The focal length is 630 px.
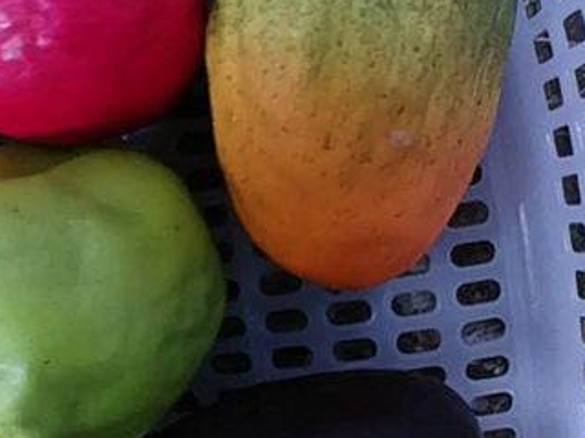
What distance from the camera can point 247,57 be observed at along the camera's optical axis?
101mm

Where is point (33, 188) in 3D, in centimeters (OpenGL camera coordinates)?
(-4.8, 0.5, -10.9)

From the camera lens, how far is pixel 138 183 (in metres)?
0.117

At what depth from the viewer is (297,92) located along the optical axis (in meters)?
0.101

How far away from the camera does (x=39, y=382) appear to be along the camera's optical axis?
0.103 metres

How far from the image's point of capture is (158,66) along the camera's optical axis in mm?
113

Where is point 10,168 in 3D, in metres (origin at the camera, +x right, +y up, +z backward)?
(-0.056, 0.009, -0.115)

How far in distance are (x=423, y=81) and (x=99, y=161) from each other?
6.3 cm

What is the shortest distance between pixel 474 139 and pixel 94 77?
71 millimetres

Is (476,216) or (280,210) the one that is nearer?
(280,210)

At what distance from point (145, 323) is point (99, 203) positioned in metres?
0.024

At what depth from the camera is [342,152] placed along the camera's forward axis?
105mm

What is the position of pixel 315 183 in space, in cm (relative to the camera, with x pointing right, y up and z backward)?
(0.4, 0.6, -10.7)

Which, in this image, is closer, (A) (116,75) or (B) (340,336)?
(A) (116,75)

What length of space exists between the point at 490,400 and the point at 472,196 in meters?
0.053

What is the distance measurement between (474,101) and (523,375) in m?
0.076

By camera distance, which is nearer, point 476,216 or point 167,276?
point 167,276

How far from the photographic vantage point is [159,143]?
0.160 meters

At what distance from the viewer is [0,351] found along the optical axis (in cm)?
10.0

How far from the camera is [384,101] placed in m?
0.103

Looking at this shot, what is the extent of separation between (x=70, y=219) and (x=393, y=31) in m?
0.065
